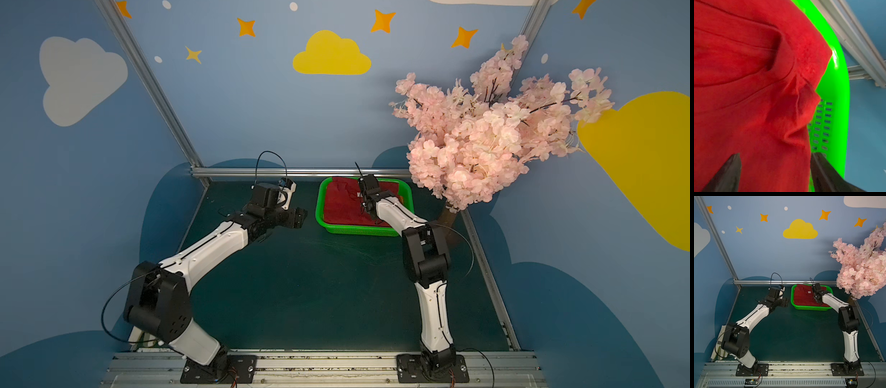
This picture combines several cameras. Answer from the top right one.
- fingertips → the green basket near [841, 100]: 12.2 cm.
